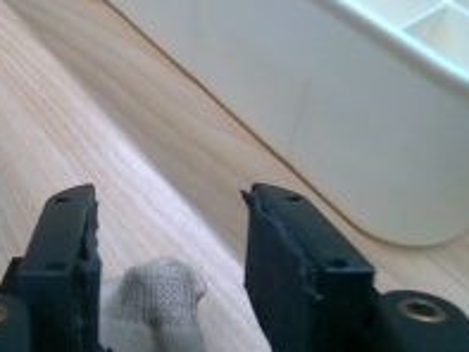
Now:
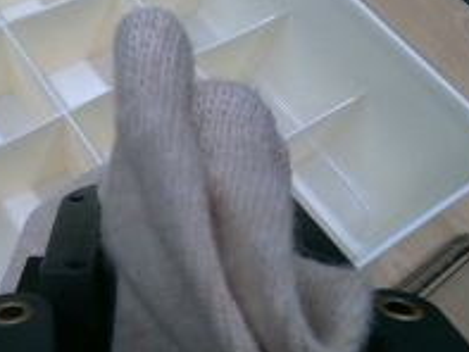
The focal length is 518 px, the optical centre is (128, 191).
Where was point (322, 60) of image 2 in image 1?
out of view
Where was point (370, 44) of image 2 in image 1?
out of view
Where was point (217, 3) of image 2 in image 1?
out of view
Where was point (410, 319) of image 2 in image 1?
on the gripper
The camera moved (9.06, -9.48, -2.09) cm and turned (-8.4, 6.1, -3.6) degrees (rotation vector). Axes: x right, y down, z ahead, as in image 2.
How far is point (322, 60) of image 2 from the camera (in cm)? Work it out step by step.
Match in image 1: out of view, so can't triangulate
Depth by eye ~ 25.2 cm
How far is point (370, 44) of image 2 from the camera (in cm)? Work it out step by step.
Match in image 1: out of view, so can't triangulate
Depth by eye ~ 22.5 cm
